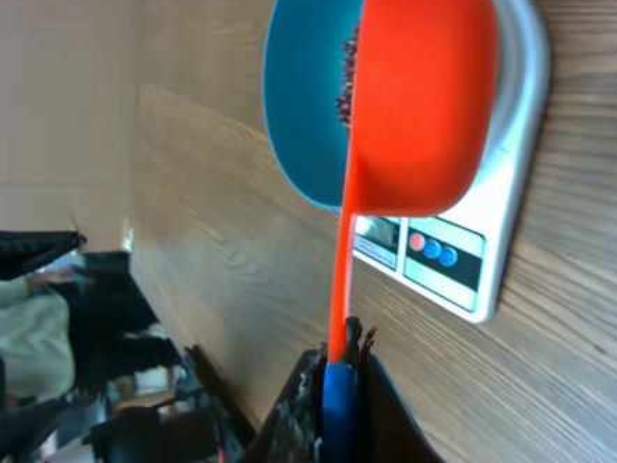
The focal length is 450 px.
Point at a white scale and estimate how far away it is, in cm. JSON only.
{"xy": [439, 253], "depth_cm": 31.0}
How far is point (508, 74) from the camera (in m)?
0.24
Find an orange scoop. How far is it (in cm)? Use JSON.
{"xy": [427, 67], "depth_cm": 10.0}
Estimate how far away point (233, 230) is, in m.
0.60
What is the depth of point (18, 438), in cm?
23.7
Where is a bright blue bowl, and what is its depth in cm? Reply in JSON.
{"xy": [316, 16], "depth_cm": 31.3}
